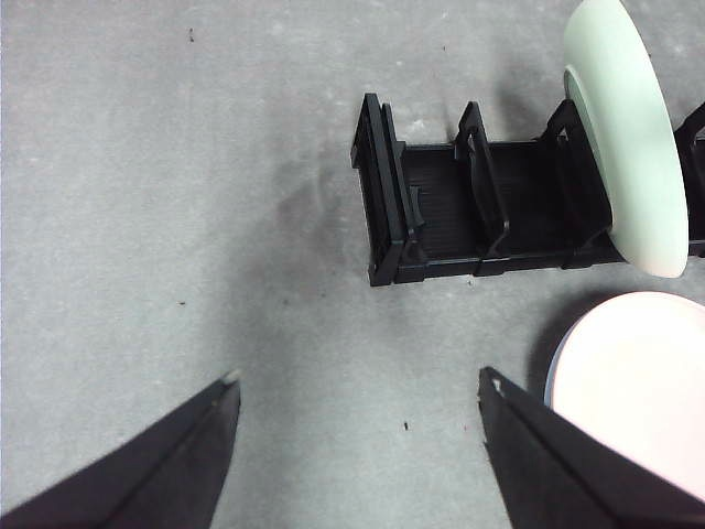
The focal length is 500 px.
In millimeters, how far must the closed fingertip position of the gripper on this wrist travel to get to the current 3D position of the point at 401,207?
218

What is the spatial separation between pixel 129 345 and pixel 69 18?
12.11 inches

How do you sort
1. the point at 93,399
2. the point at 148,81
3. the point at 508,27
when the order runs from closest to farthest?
the point at 93,399
the point at 148,81
the point at 508,27

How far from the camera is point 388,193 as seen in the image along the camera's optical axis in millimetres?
328

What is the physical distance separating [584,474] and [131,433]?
321 mm

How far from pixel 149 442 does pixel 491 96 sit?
465 mm

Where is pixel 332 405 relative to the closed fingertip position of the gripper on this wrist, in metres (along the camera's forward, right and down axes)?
(0.228, -0.021, 0.069)

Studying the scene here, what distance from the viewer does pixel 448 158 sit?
43.8cm

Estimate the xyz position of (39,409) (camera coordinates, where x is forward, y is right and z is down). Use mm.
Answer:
(324, -208, 93)

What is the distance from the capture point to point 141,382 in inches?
13.37

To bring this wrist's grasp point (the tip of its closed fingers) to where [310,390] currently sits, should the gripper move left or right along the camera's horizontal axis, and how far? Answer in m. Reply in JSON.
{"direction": "left", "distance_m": 0.037}

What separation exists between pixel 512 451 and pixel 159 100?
16.57 inches

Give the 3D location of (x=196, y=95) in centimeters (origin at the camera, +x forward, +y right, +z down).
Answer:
(43.3, -14.1, -14.6)

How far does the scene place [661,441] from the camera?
37.4 cm

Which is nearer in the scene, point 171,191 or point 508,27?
point 171,191

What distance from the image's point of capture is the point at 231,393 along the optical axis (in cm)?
11.4

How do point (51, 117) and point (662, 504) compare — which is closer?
point (662, 504)

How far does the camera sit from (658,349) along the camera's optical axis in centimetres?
40.1

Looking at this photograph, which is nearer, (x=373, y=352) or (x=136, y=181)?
(x=373, y=352)

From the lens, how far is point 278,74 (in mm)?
453

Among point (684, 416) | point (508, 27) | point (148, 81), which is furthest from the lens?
point (508, 27)

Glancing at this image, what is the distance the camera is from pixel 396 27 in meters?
0.50

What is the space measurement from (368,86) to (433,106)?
0.06 metres

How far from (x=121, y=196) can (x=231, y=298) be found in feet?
0.39

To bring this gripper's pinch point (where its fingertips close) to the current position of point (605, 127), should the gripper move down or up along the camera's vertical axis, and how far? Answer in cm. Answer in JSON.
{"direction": "up", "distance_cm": 11.0}

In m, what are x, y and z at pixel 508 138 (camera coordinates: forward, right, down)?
(0.462, 0.136, -0.117)

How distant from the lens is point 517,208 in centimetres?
41.8
